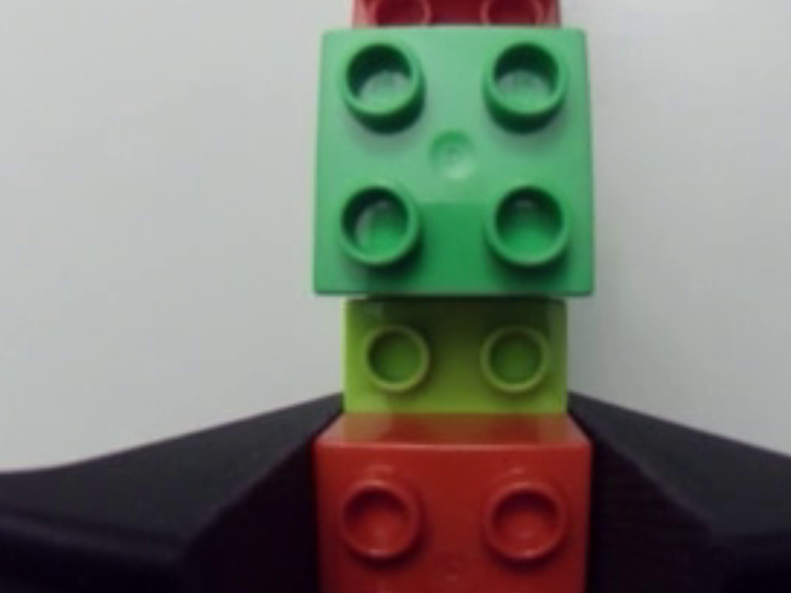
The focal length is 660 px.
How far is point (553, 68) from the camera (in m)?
0.078
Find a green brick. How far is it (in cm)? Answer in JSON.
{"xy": [452, 210], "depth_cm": 7.6}
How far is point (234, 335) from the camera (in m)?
0.162
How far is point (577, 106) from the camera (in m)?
0.077
